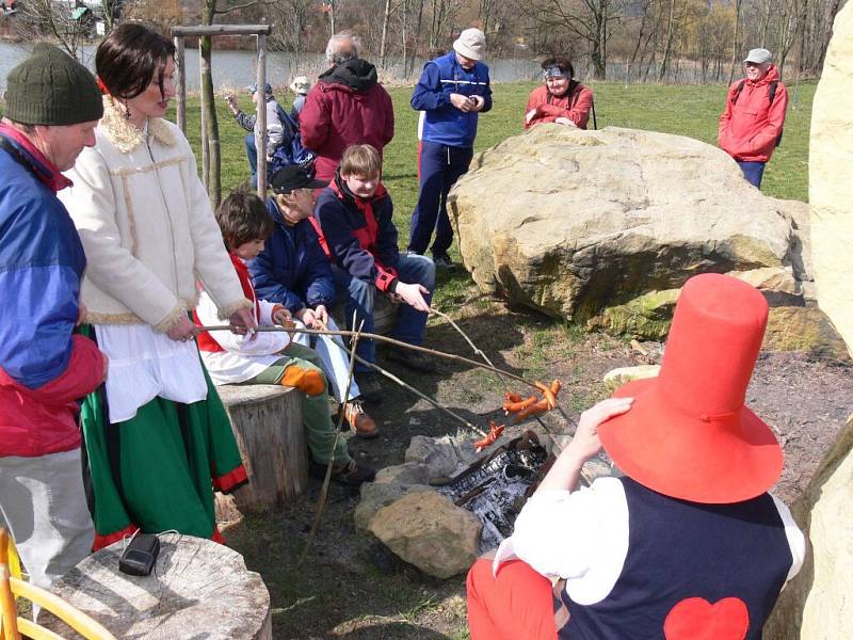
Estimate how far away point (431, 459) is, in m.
3.91
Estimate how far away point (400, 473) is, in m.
3.66
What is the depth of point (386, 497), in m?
3.39
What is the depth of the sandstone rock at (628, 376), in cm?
433.2
